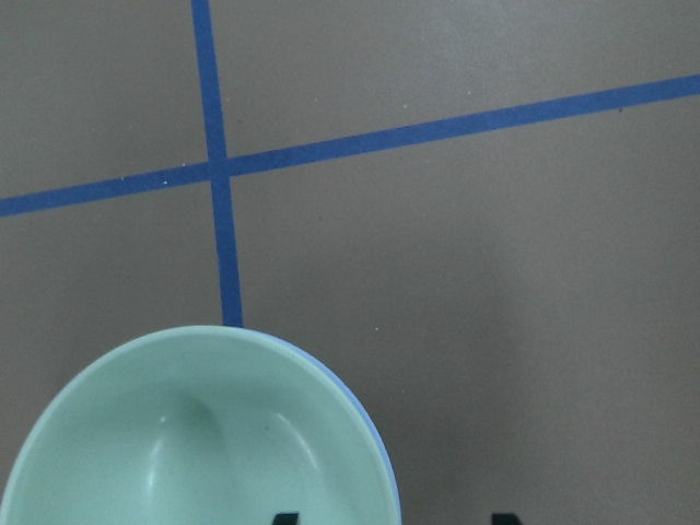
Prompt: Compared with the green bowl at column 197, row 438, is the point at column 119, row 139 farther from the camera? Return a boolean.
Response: true

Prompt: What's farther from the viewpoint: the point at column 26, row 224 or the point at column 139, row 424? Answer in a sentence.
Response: The point at column 26, row 224 lies farther out.

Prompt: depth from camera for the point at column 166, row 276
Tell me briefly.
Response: 25.4cm.

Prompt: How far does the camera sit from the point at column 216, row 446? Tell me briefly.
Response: 22.6cm, roughly.

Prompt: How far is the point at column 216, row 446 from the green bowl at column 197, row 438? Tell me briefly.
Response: 0.9cm or so.

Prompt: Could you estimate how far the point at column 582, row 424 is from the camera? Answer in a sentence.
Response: It's 22.2cm away.

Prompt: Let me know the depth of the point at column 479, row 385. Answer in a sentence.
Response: The point at column 479, row 385 sits about 23.0cm away.

